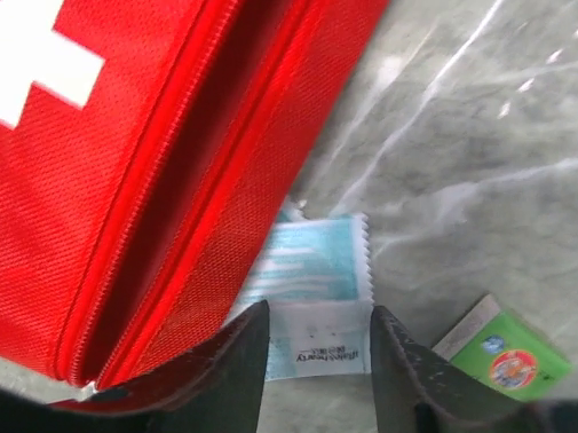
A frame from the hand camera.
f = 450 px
Prompt: is it lined up with the red pouch within 1.5 inches or not
Reply YES or NO.
Response: NO

Prompt: how far ahead of the gripper tips is the red pouch along its axis
Response: 0.3 inches

Prompt: Side offset from my fingertips to the green packet?
Response: 2.1 inches right

Prompt: depth from camera for the green packet
Response: 5.5 inches

